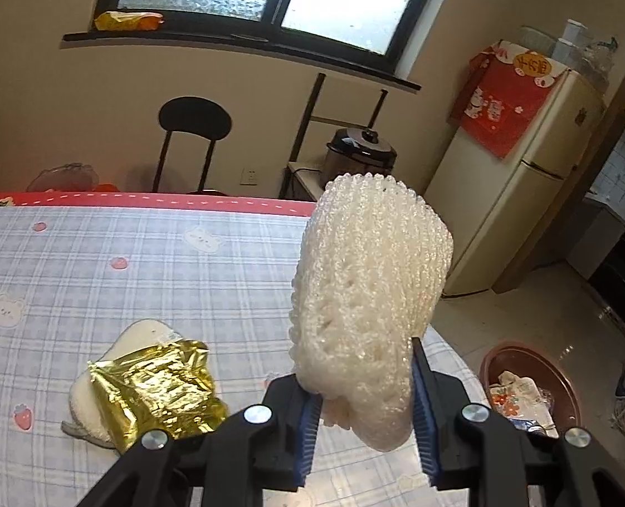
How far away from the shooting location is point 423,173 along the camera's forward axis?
75.37 inches

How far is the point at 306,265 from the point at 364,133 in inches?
50.53

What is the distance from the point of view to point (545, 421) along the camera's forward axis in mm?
450

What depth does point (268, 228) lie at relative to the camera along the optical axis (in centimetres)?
57.7

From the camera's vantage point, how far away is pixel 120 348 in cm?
31.2

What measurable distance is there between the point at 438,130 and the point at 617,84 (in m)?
1.105

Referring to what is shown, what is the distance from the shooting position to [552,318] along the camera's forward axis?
1.945 metres

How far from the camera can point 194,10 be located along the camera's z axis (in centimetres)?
102.4

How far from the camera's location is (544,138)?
117.2cm

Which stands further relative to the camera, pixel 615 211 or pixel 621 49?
pixel 615 211

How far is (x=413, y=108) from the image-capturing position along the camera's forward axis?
1592 millimetres

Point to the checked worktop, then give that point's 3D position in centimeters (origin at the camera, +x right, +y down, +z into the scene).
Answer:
(86, 271), at (-31.2, 2.1, 39.4)

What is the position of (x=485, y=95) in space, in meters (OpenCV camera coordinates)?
(0.820, -0.797, 1.404)

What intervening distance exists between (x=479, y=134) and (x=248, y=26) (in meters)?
1.170

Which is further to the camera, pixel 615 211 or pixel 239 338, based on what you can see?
pixel 615 211

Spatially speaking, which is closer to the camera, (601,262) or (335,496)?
(335,496)

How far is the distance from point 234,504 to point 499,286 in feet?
7.335

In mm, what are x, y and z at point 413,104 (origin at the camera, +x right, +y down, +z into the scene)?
(487, -766, 1573)
